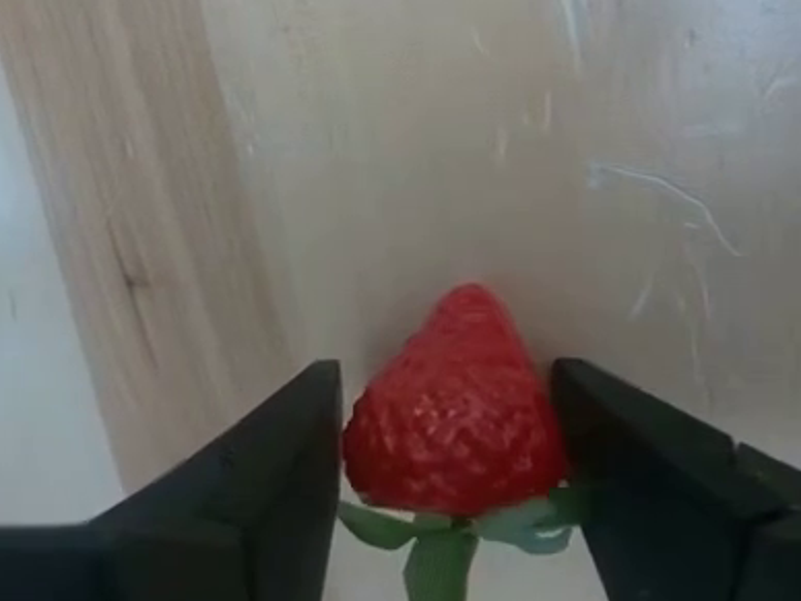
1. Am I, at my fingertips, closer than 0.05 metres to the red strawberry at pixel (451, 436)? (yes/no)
yes
